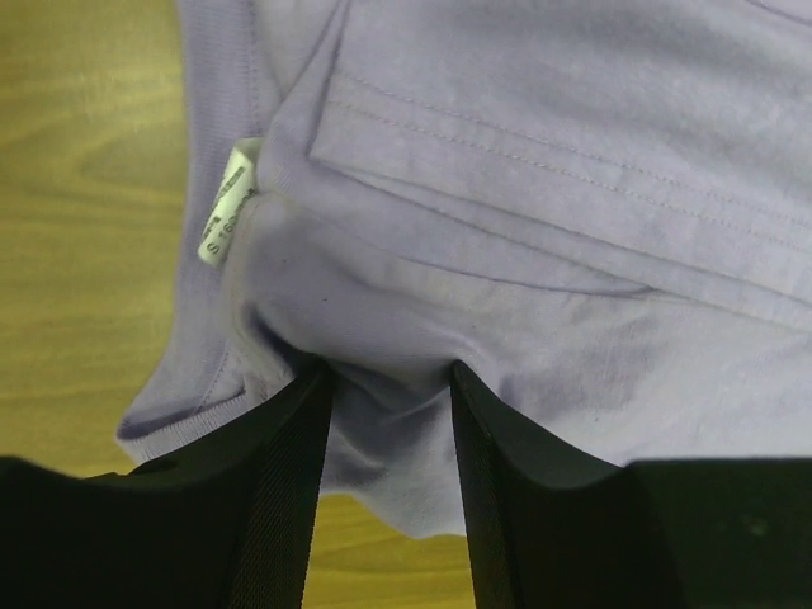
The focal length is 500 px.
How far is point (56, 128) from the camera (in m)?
0.120
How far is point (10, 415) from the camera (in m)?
0.148
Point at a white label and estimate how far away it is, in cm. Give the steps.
Location: (226, 203)
Edges: (210, 264), (255, 138)
Size in the image = sqrt((255 - 210)**2 + (264 - 138)**2) = 134 px
Real size ~ 3.6 cm
Depth = focal length * real size / size in the image = 500 * 3.6 / 134 = 13.4 cm
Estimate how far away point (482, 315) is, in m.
0.147
